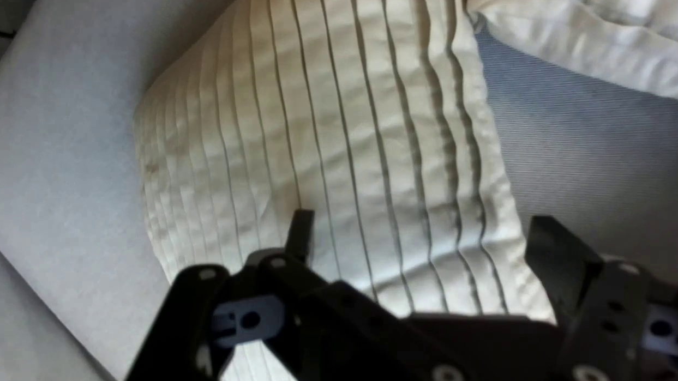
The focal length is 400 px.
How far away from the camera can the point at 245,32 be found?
0.223 metres

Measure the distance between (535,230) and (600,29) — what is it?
0.109m

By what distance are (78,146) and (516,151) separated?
1.370 ft

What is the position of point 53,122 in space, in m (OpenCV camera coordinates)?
(-0.299, -0.071, 0.419)

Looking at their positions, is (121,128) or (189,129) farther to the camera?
(121,128)

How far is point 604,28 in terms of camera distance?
7.39 inches

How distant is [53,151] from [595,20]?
0.487 m

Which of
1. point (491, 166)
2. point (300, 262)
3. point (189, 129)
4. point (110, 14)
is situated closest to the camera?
point (300, 262)

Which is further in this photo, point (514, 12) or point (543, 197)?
point (543, 197)

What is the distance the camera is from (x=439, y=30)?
0.188m

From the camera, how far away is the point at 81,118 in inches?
15.99

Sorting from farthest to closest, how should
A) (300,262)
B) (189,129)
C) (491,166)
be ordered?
(189,129) → (491,166) → (300,262)

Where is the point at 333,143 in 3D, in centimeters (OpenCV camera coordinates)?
(-0.3, -2.4, 19.9)

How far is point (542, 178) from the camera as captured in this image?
0.937ft

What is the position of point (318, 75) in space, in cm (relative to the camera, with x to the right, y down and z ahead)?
(-1.0, -5.8, 20.2)

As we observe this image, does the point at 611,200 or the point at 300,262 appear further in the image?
the point at 611,200

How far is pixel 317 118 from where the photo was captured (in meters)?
0.203

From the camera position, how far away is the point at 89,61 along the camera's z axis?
39.1 cm

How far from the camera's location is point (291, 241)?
0.131 m

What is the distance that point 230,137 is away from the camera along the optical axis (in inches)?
8.86

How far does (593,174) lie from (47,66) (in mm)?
505

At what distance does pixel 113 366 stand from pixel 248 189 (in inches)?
15.34

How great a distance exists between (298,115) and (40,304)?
18.86 inches
